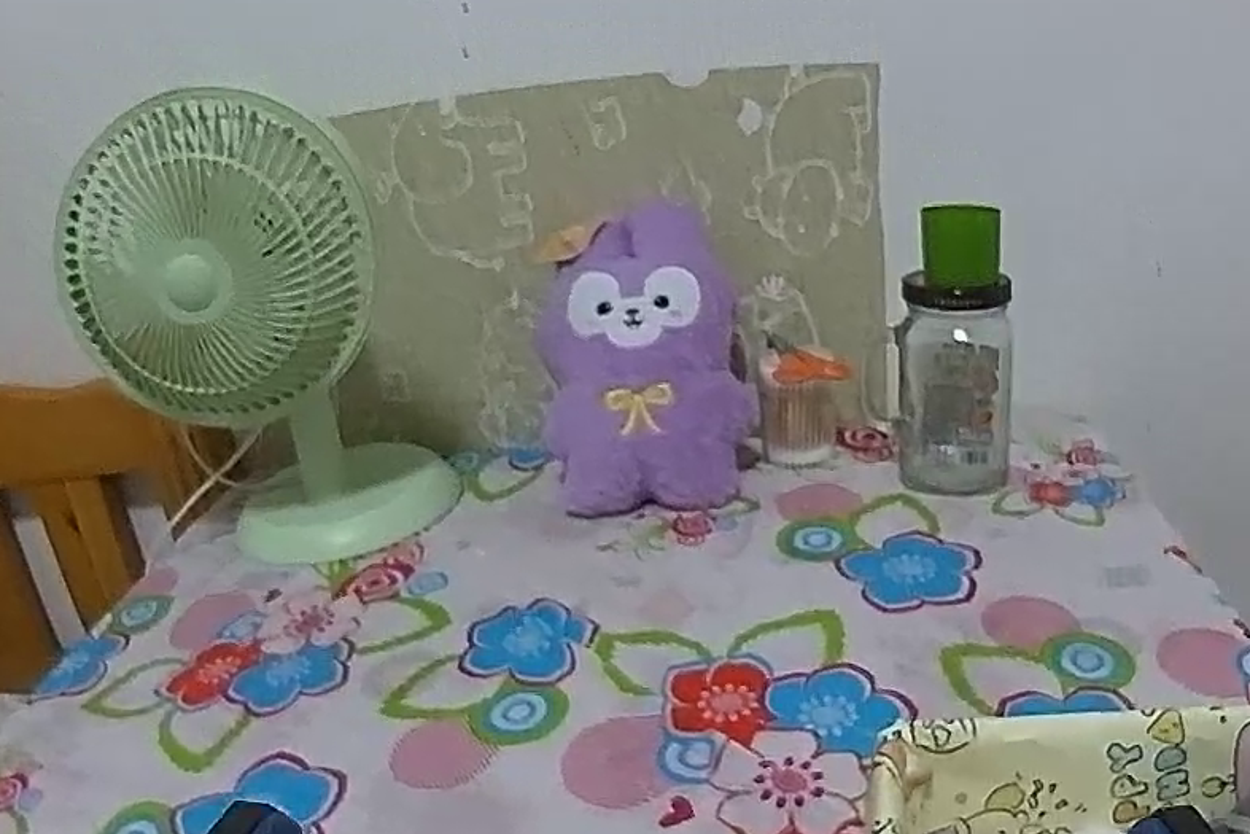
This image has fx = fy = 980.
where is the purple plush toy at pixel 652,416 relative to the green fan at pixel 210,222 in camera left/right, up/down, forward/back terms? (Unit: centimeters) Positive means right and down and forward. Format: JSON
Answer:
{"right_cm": 25, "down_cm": 10, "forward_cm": 15}
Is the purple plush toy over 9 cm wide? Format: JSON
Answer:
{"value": true}
